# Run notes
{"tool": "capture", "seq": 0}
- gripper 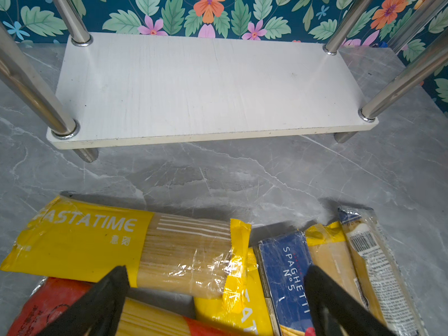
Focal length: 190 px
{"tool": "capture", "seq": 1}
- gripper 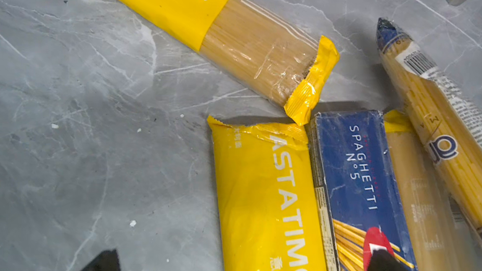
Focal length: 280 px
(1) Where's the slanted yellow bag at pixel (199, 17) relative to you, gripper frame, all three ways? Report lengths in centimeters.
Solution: It needs 4.0 centimeters left, 3.9 centimeters up and 20.8 centimeters forward.
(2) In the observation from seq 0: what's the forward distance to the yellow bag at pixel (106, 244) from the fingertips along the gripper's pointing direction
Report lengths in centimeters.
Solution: I'd say 9.5 centimeters.
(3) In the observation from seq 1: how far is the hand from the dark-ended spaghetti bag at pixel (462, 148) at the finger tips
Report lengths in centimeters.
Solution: 21.5 centimeters, roughly.
